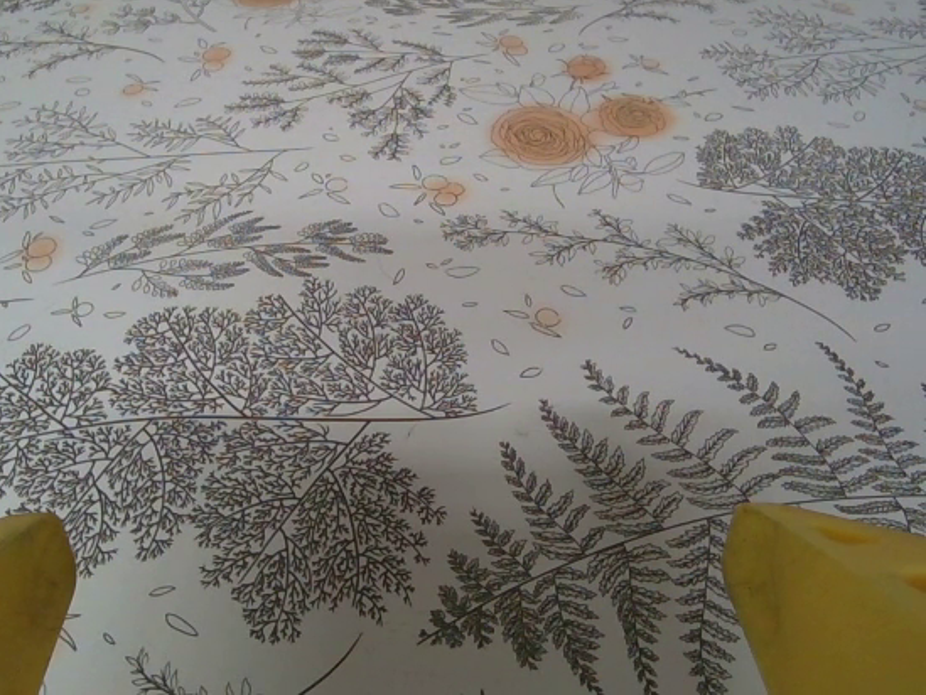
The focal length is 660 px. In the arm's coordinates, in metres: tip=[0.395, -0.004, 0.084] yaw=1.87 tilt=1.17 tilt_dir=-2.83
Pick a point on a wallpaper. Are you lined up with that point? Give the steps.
Wallpaper: pixel (395, 299)
Where the gripper would land if lowered straight down: (405, 662)
Offset right in the image ≈ 0.000 m
Offset up in the image ≈ 0.105 m
Image right, in the arm's axes = (cos(yaw), sin(yaw)) = (cos(1.87), sin(1.87)) = (-0.295, 0.956)
Image up, in the arm's axes = (-sin(yaw), cos(yaw)) = (-0.956, -0.295)
Move = offset right · image right + offset up · image up = 0.000 · (-0.295, 0.956) + 0.105 · (-0.956, -0.295) = (-0.100, -0.031) m
New position = tip + move = (0.395, -0.004) + (-0.100, -0.031) = (0.295, -0.035) m
Length of the move = √((-0.100)² + (-0.031)²) = 0.105 m
Lined up (within 0.02 m)? 0.105 ≥ 0.02, so no
